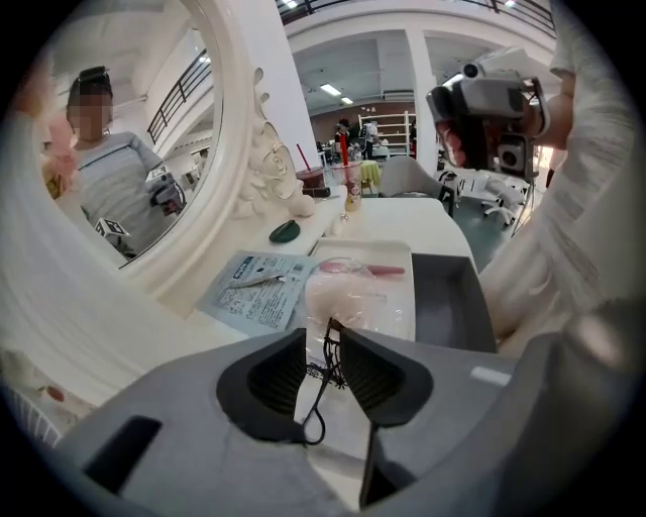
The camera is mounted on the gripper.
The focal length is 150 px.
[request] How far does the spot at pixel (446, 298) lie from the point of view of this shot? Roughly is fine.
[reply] 19 centimeters
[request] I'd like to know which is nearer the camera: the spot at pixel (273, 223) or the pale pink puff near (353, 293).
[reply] the pale pink puff near (353, 293)
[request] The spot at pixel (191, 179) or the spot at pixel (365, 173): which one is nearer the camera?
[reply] the spot at pixel (191, 179)
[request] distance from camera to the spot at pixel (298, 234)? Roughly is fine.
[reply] 25 centimeters
